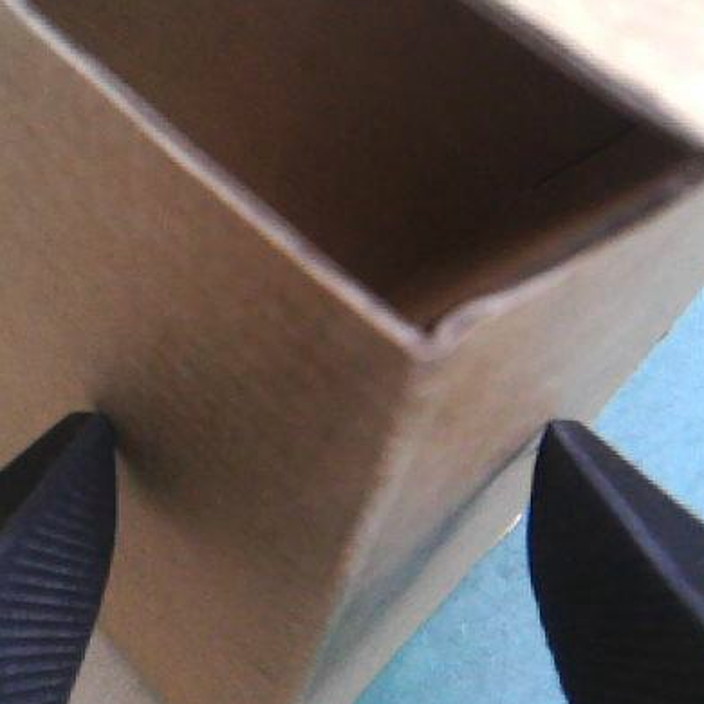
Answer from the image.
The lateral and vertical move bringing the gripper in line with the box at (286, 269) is 0.1 inches left and 1.8 inches up.
